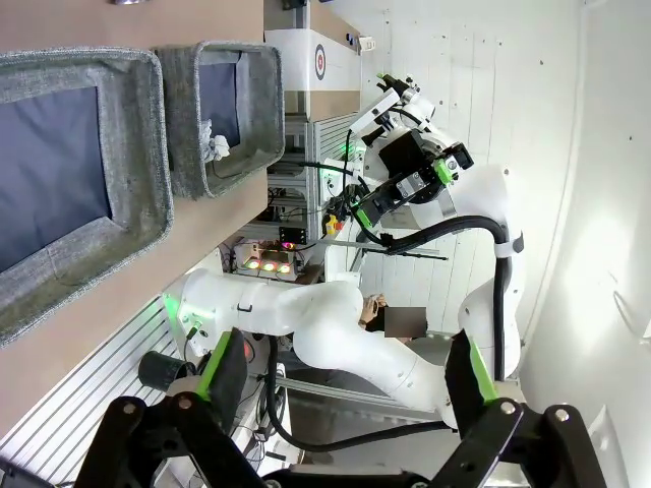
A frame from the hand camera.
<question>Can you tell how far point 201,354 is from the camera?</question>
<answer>2.8 feet.</answer>
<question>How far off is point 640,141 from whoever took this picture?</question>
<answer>5.6 feet.</answer>
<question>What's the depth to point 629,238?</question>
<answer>6.1 feet.</answer>
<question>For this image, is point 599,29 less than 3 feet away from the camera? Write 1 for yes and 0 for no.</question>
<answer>0</answer>
